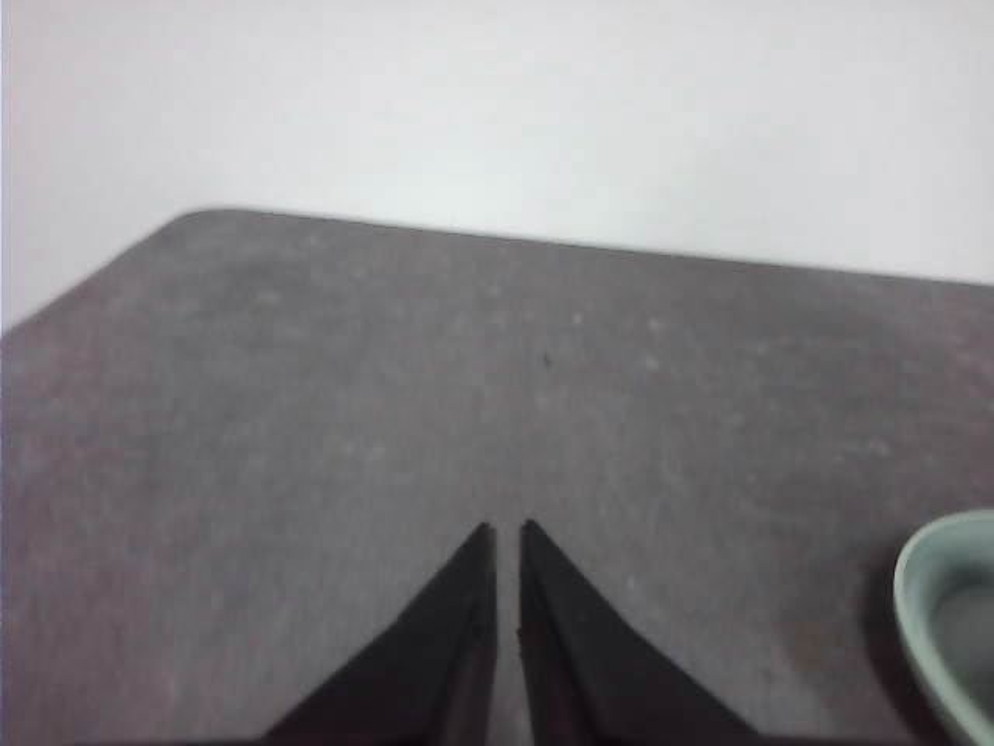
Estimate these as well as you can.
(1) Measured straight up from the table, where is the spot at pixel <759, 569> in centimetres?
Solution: 0.0 centimetres
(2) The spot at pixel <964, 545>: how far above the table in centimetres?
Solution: 1.8 centimetres
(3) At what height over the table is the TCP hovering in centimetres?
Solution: 13.9 centimetres
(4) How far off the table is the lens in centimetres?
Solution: 22.3 centimetres
